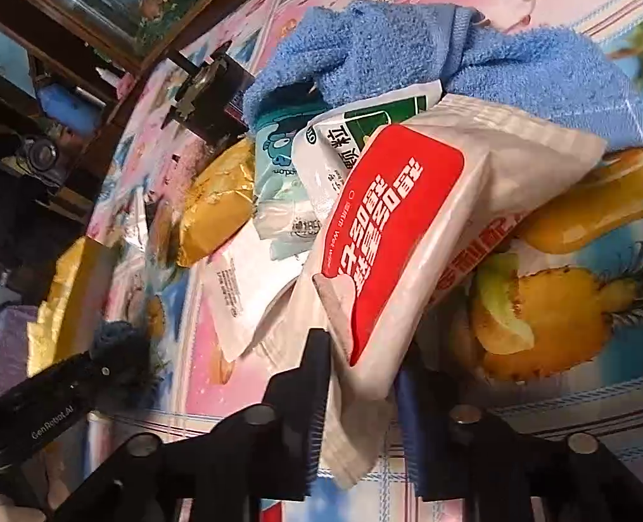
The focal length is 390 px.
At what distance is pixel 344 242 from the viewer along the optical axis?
0.394ft

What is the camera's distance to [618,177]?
0.098m

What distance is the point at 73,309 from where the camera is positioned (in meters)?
0.344

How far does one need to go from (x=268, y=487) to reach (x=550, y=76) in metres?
0.160

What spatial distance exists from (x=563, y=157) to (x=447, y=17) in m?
0.094

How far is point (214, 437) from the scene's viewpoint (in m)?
0.075

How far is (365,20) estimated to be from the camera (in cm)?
14.0

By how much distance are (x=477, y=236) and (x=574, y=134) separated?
0.133 feet

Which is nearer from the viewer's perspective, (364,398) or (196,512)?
(196,512)

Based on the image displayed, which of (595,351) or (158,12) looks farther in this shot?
(158,12)

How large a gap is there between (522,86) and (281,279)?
13.4 centimetres

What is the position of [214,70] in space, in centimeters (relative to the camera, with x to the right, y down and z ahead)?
(-7.5, -12.7, 23.5)

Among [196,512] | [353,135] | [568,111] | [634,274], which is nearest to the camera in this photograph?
[196,512]

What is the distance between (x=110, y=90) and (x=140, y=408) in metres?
1.725

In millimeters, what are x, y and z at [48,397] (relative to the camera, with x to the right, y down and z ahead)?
(-160, 81, 176)

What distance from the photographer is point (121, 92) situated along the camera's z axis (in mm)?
1416

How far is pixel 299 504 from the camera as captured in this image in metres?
0.135

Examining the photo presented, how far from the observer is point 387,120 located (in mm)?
140

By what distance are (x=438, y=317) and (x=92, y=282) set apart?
0.378 meters

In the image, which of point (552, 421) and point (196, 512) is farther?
point (552, 421)

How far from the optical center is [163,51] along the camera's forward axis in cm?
128.8

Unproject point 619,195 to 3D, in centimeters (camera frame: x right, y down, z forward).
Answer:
(9.4, -2.0, 9.6)

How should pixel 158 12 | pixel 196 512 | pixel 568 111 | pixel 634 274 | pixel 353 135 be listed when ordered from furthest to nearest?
pixel 158 12
pixel 353 135
pixel 568 111
pixel 634 274
pixel 196 512
